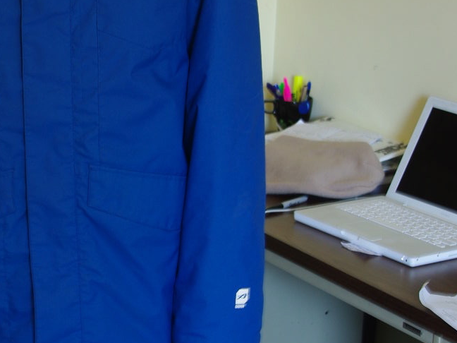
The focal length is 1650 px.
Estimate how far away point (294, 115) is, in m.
3.591
